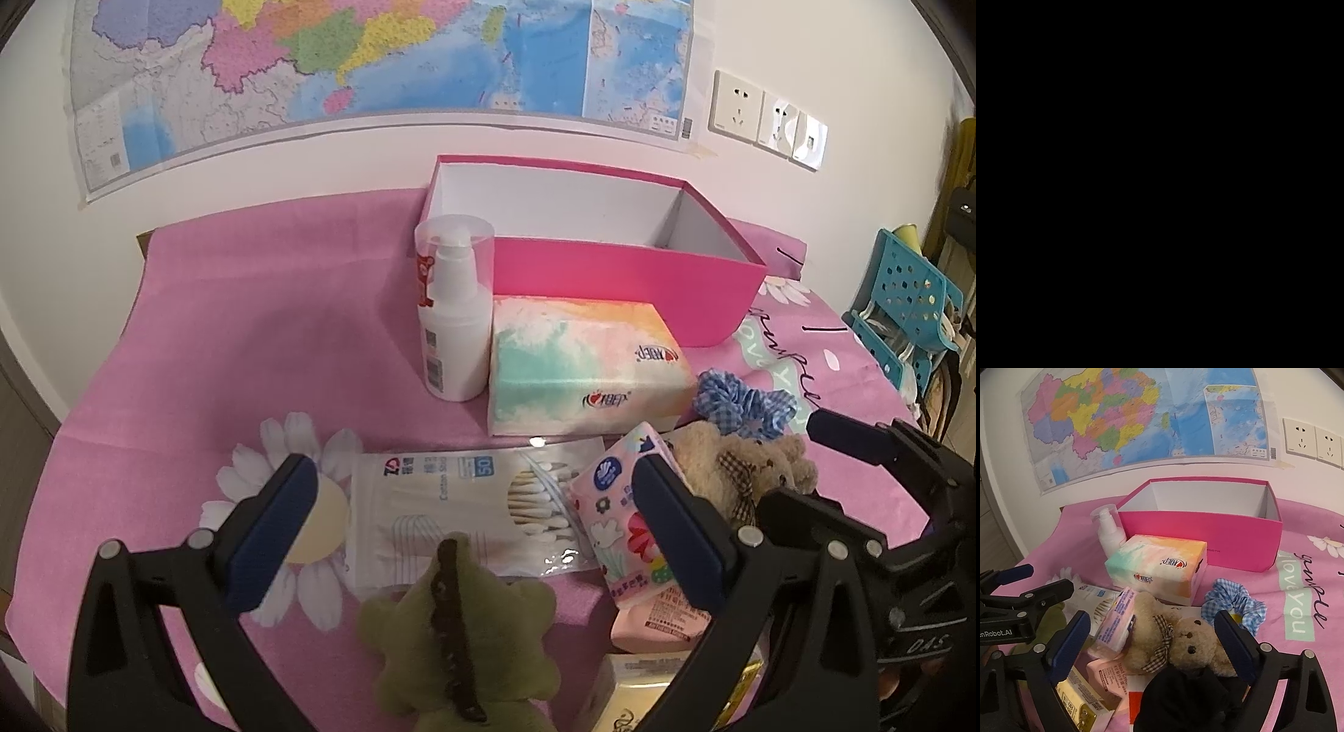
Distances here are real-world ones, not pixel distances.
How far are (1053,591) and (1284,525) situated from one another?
0.437 m

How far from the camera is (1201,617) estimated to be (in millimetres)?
185

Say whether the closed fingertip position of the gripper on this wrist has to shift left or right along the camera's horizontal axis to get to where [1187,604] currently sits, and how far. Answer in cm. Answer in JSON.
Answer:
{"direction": "right", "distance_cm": 3.8}

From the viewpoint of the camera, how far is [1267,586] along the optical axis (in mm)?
215

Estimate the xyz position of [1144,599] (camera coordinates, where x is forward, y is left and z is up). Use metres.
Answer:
(0.159, 0.016, -0.047)

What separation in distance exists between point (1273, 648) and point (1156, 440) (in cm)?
46.4

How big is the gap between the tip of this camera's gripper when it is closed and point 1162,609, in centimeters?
3.0

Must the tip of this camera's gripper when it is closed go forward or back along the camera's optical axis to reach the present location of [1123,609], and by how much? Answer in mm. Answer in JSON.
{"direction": "forward", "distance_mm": 30}

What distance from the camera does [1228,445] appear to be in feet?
1.070

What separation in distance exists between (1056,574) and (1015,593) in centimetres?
13.3

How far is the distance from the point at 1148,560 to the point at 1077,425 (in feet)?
1.760

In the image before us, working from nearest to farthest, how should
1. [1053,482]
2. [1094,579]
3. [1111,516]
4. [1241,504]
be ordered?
[1111,516], [1094,579], [1241,504], [1053,482]

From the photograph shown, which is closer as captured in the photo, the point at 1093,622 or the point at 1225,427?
the point at 1093,622

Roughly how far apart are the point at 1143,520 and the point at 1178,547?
76 millimetres

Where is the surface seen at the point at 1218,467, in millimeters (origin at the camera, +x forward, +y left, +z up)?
(371, -137, 202)

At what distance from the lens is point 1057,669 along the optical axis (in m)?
0.051

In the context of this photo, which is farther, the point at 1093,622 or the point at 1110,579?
the point at 1110,579

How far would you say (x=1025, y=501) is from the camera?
76.9 cm

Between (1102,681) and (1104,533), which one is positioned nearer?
(1102,681)

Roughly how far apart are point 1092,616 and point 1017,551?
1.421 meters

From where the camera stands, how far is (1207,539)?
24.5 centimetres

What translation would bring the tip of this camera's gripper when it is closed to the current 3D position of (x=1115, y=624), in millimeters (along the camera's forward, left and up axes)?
(17, 37, -20)

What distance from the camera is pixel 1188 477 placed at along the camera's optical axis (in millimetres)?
366

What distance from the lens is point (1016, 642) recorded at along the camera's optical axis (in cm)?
7.0

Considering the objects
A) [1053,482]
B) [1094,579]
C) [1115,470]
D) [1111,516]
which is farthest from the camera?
[1053,482]

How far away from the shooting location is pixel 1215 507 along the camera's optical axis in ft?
1.261

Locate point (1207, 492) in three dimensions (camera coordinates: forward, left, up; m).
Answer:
(0.370, -0.103, 0.132)
